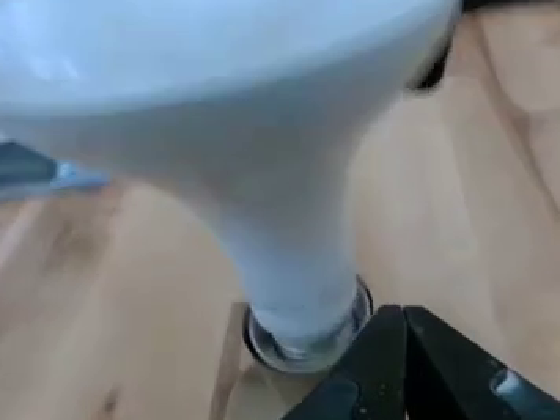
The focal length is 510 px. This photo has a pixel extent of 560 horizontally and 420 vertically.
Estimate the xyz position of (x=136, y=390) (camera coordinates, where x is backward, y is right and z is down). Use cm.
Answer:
(-23.9, -6.4, 8.2)

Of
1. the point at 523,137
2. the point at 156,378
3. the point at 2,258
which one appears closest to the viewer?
the point at 156,378

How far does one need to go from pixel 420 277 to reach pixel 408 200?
0.058m

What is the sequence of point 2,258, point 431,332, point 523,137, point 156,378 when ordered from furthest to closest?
point 2,258 → point 523,137 → point 156,378 → point 431,332

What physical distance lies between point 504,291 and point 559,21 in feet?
0.952

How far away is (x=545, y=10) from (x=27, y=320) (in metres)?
0.447

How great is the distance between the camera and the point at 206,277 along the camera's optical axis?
0.282 meters

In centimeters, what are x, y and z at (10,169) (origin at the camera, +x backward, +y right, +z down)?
(-41.7, -19.9, -3.0)

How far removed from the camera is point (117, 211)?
349 millimetres

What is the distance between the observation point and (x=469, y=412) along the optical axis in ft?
0.192

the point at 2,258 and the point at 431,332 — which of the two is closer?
the point at 431,332

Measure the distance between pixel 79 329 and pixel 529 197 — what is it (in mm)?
248

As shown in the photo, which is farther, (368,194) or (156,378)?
(368,194)

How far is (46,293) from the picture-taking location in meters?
0.307

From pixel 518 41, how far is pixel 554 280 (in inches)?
9.63

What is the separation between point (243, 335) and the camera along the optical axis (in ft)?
0.802

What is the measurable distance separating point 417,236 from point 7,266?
9.78 inches

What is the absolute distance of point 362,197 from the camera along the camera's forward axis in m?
0.298

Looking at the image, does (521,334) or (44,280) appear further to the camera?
(44,280)

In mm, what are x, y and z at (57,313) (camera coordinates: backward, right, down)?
(-292, -118, 56)

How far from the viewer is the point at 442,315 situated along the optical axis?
0.732 ft

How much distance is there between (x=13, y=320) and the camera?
29.7 centimetres

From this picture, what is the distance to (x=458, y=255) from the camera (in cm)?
24.6
